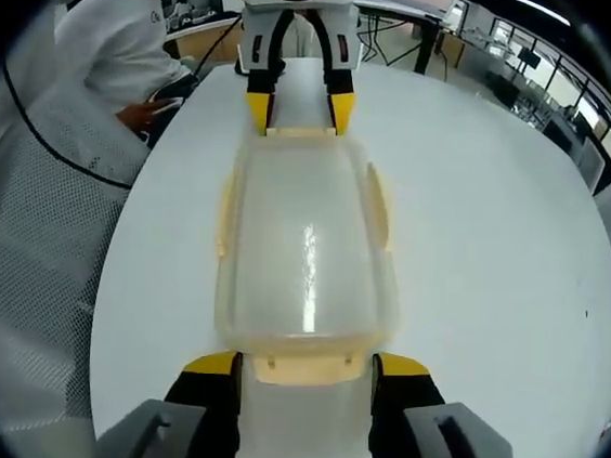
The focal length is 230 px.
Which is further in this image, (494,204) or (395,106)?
(395,106)

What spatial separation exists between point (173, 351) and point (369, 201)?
17.7cm

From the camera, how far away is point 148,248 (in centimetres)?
14.9

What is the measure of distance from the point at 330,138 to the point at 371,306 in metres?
0.15

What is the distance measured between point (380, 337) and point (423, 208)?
11.0cm

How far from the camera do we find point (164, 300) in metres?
0.13

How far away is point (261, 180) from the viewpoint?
0.18m

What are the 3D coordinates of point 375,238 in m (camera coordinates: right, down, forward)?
(0.049, 0.007, 0.156)

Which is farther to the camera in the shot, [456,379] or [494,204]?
[494,204]

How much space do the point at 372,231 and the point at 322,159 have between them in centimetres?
7.9

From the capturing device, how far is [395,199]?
0.17 metres

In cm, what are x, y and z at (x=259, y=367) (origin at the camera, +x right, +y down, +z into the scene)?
(-2.6, 7.7, 10.9)

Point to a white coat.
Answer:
(117, 53)

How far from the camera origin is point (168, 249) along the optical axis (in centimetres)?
14.9

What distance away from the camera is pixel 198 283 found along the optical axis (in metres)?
0.14

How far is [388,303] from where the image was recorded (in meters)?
0.13

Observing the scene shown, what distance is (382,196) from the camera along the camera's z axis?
0.17 metres
